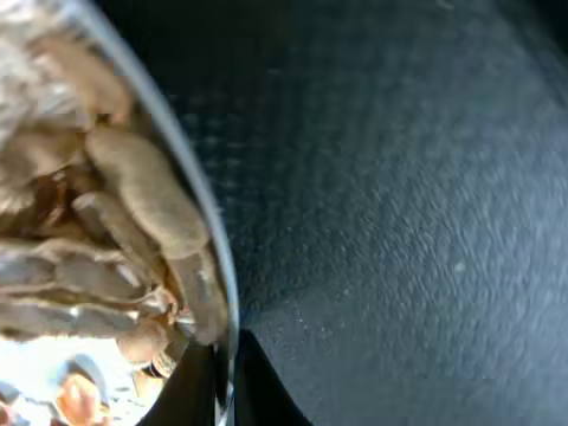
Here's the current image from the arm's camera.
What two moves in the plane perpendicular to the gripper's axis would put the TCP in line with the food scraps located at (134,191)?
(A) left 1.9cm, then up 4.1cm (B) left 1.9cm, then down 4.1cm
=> A
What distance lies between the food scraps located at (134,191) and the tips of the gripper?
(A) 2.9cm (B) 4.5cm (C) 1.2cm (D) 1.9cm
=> B
